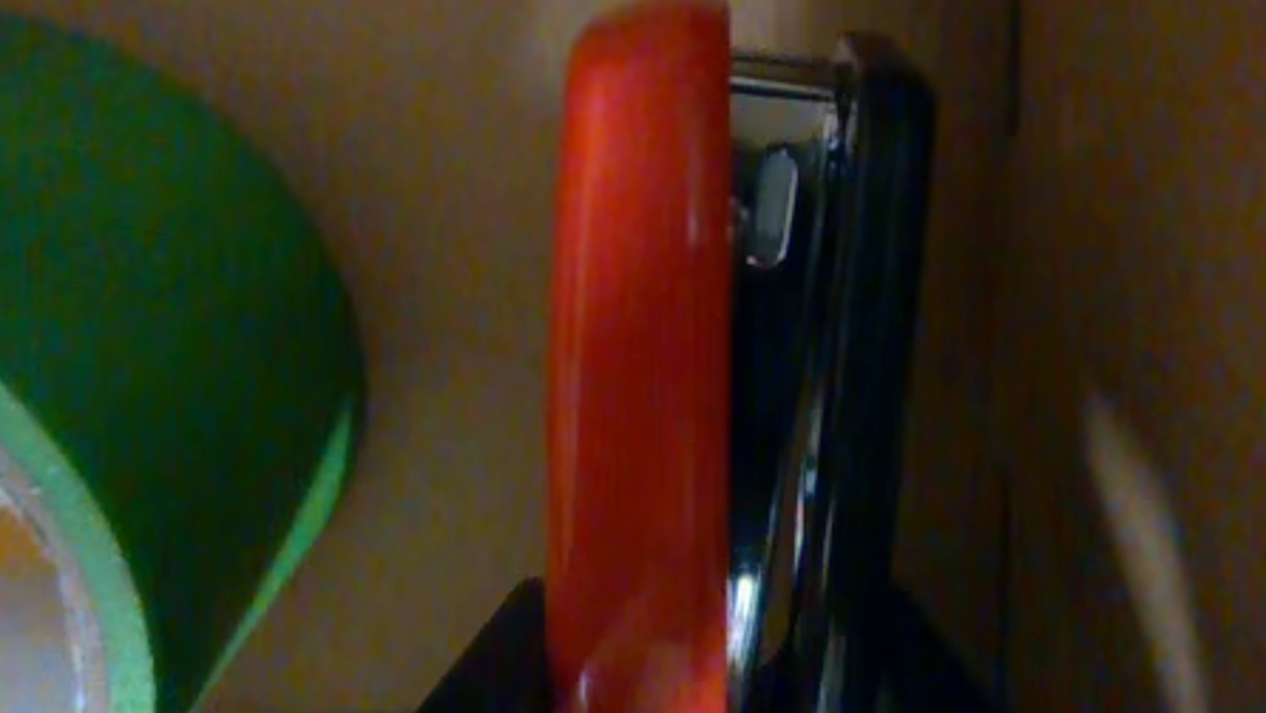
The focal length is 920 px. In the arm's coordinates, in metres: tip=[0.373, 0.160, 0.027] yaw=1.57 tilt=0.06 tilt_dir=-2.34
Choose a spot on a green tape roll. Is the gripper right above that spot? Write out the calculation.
Green tape roll: pixel (75, 265)
Spot straight below the gripper: (723, 453)
Error right in the image ≈ -0.056 m
Error up in the image ≈ 0.039 m
Image right, in the arm's axes = (cos(yaw), sin(yaw)) = (cos(1.57), sin(1.57)) = (0.001, 1.000)
Image up, in the arm's axes = (-sin(yaw), cos(yaw)) = (-1.000, 0.001)
Move = error right × image right + error up × image up = -0.056 × (0.001, 1.000) + 0.039 × (-1.000, 0.001) = (-0.039, -0.056) m
Goal = tip + move = (0.373, 0.160) + (-0.039, -0.056) = (0.334, 0.104) m
Distance to move = √((-0.039)² + (-0.056)²) = 0.068 m
Lined up (within 0.02 m)? 0.068 ≥ 0.02, so no
